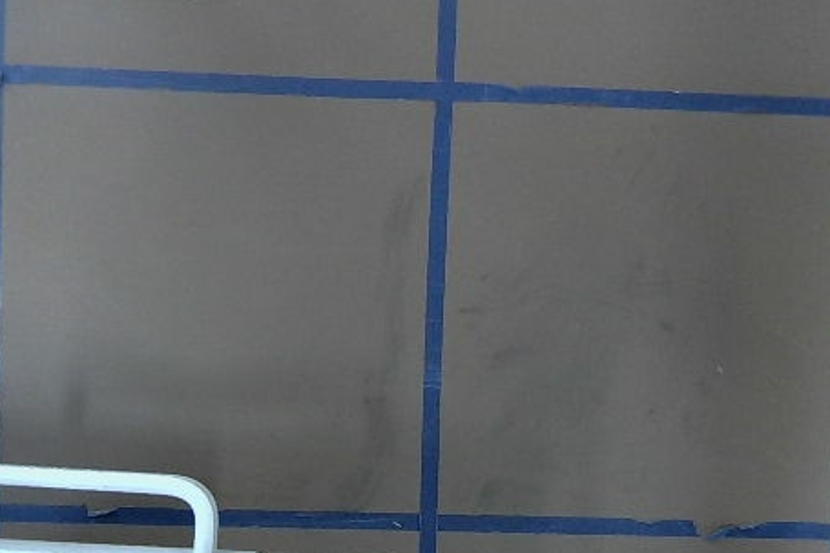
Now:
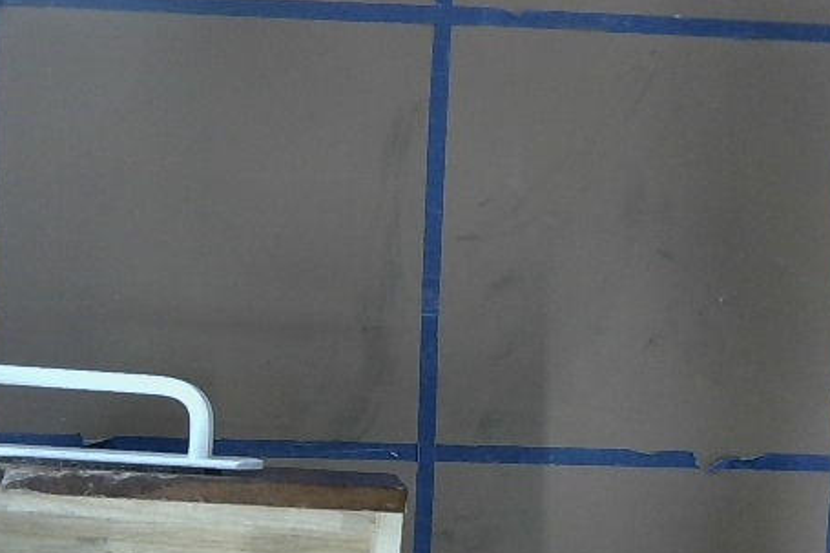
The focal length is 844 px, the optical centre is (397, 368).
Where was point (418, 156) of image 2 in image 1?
[420, 230]
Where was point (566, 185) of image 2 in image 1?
[566, 258]
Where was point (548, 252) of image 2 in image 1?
[548, 324]
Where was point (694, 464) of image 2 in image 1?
[694, 533]
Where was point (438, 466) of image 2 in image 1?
[440, 535]
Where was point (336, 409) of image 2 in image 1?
[339, 480]
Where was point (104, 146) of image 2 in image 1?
[110, 222]
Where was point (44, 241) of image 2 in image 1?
[50, 316]
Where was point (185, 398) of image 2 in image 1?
[189, 497]
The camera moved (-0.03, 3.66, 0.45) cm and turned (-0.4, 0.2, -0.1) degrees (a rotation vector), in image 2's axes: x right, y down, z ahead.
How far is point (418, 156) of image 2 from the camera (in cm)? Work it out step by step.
Match in image 1: (420, 230)
Lens distortion: small
Corrected for the turn = (420, 230) rotated by (0.4, -0.2, 0.1) degrees = (417, 224)
Shift in y = 224 - 156 = 68 px
Pixels from centre = 224 - 368 = -144 px
Depth = (focal length * move down - pixels from centre * move ahead) / shift = (844 * 3.66 - (-144) * 0.45) / 68 = (3089.04 - (-64.8)) / 68 = 3153.84 / 68 = 46.4 cm
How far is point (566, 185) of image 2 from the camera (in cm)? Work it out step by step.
Match in image 1: (566, 258)
Lens distortion: small
Corrected for the turn = (566, 258) rotated by (0.4, -0.2, 0.1) degrees = (563, 252)
Shift in y = 252 - 185 = 67 px
Pixels from centre = 252 - 368 = -116 px
Depth = (focal length * move down - pixels from centre * move ahead) / shift = (844 * 3.66 - (-116) * 0.45) / 67 = (3089.04 - (-52.2)) / 67 = 3141.24 / 67 = 46.9 cm
